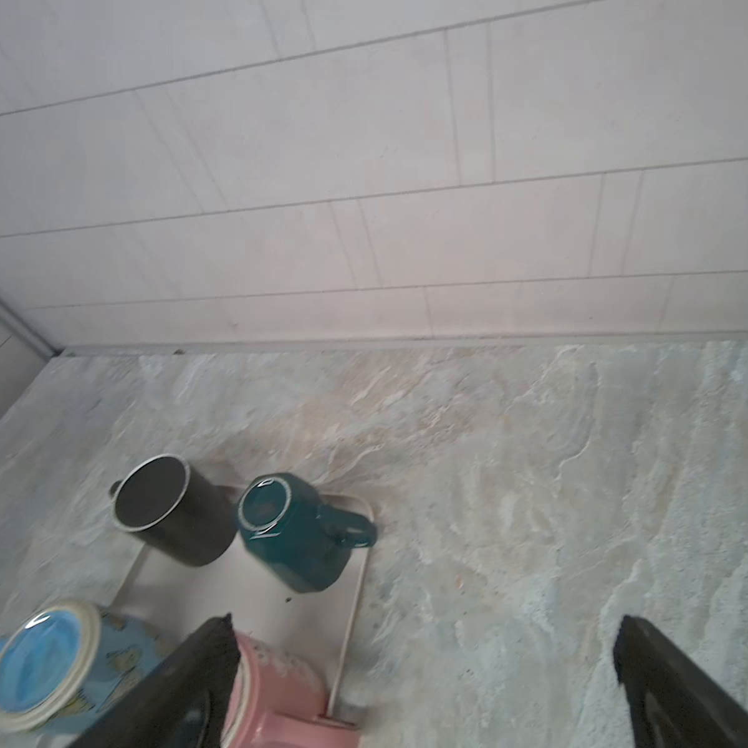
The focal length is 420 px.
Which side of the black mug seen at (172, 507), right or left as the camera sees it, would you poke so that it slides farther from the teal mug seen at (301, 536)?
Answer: right
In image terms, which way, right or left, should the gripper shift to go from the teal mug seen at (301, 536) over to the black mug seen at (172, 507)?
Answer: left
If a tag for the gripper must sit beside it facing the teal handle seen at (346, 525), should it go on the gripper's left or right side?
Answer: left
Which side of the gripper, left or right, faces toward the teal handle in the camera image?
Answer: left
